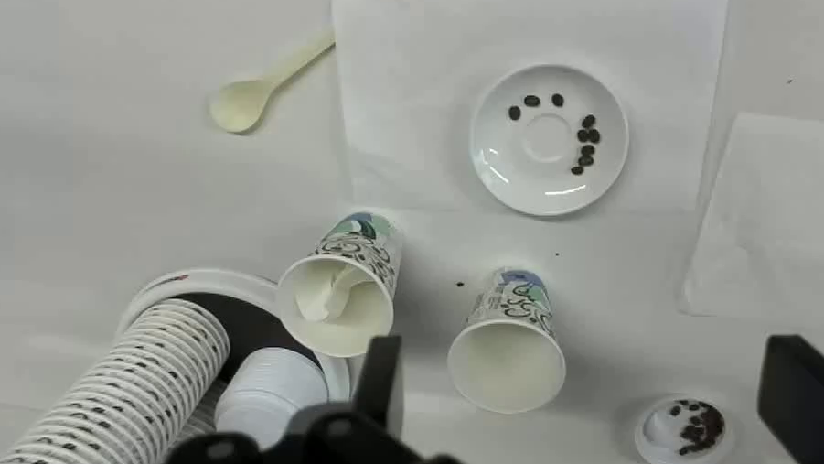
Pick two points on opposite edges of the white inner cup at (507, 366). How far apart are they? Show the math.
Real span ≈ 9.0 cm
Endpoints: (448, 366), (565, 366)
Span in pixels = 565 - 448 = 117 px
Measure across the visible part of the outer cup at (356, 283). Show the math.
Real span ≈ 11.8 cm
Endpoints: (296, 339), (402, 241)
Span in pixels = sqrt((402 - 296)^2 + (339 - 241)^2) = 144 px
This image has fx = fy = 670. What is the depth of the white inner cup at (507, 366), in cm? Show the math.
Distance = focal length * real span / span in pixels = 670 * 9.0 / 117 = 51.5 cm
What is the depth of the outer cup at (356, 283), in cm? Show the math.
Distance = focal length * real span / span in pixels = 670 * 11.8 / 144 = 54.9 cm
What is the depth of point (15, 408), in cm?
77.4
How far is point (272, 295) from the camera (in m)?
0.614
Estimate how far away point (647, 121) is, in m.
0.509
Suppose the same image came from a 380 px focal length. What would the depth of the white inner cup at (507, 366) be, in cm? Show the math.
Distance = focal length * real span / span in pixels = 380 * 9.0 / 117 = 29.2 cm
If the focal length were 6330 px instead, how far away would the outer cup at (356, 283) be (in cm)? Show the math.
Distance = focal length * real span / span in pixels = 6330 * 11.8 / 144 = 518.7 cm
